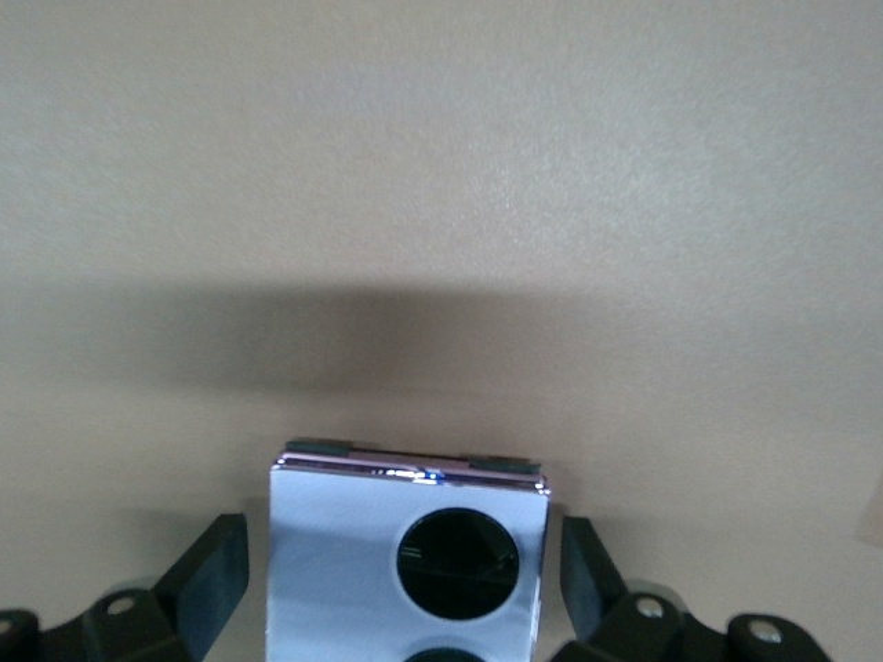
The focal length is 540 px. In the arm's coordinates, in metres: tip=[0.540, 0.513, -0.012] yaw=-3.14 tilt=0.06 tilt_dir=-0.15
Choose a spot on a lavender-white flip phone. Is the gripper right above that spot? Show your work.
Lavender-white flip phone: pixel (346, 553)
Going straight down, the gripper lands at: (409, 527)
Gap right in the image ~ -0.014 m
Gap up in the image ~ 0.005 m (measured parallel to the ground, though from here the point appears below the landing spot)
Image right, in the arm's axes = (cos(yaw), sin(yaw)) = (cos(-3.14), sin(-3.14)) = (-1.000, -0.002)
Image up, in the arm's axes = (-sin(yaw), cos(yaw)) = (0.002, -1.000)
Move = gap right * image right + gap up * image up = -0.014 * (-1.000, -0.002) + 0.005 * (0.002, -1.000) = (0.014, -0.005) m
Target = tip + move = (0.540, 0.513) + (0.014, -0.005) = (0.554, 0.508) m
Length of the move = sqrt(0.014**2 + (-0.005)**2) = 0.015 m
Lined up (within 0.02 m)? 0.015 < 0.02, so yes
